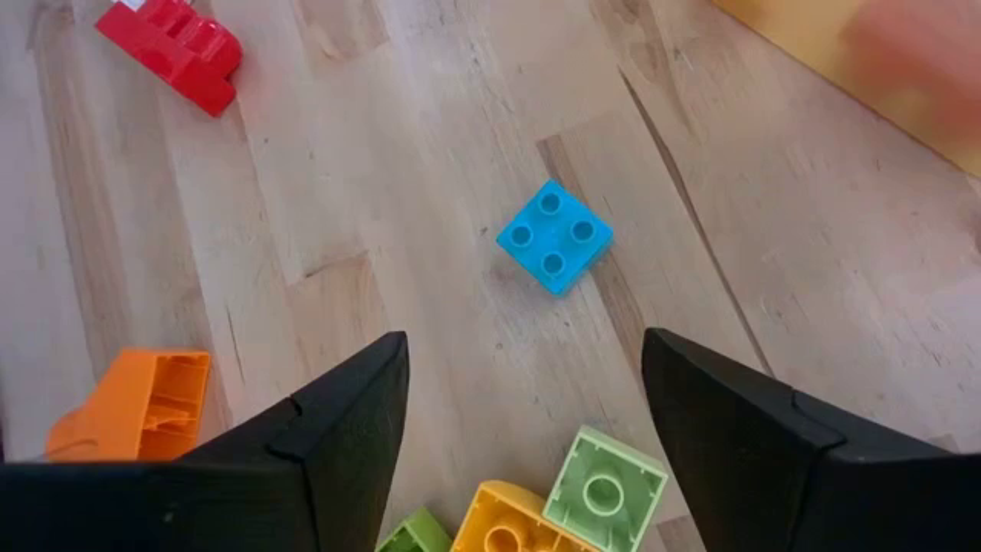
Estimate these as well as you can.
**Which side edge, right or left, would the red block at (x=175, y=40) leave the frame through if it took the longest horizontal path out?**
right

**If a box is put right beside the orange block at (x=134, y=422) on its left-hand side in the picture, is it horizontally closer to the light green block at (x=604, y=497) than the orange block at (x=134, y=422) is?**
no

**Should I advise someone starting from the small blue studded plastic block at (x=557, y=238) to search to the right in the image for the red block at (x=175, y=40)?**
no

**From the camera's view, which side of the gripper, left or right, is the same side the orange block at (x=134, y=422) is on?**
left

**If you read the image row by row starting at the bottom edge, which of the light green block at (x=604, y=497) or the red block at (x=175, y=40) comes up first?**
the light green block

